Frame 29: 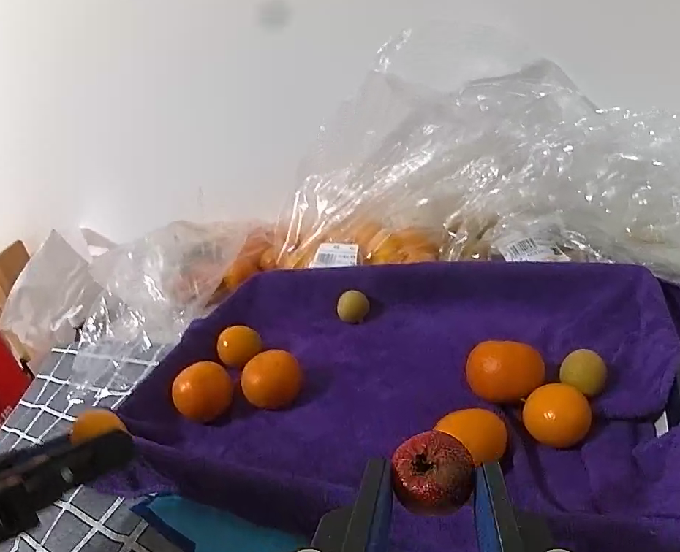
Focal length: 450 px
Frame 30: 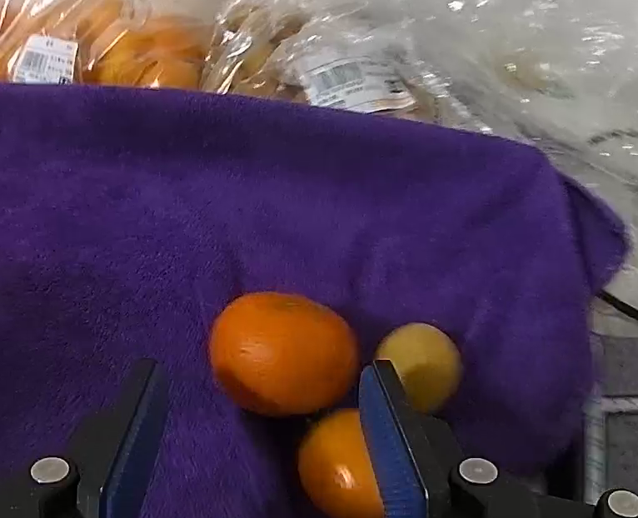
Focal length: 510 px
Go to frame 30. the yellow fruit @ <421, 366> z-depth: 14.4 centimeters
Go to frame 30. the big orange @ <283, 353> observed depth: 13.4 centimeters
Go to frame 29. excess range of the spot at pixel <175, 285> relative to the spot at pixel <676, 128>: 13.9 centimeters
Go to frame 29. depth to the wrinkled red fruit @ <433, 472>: 10.4 centimeters
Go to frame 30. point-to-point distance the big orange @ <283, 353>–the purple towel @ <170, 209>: 10.2 centimeters
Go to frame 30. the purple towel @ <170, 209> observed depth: 20.9 centimeters
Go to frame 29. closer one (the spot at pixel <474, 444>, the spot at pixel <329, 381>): The spot at pixel <474, 444>
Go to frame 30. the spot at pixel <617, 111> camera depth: 24.7 centimeters
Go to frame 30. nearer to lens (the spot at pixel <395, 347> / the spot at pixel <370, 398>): The spot at pixel <370, 398>
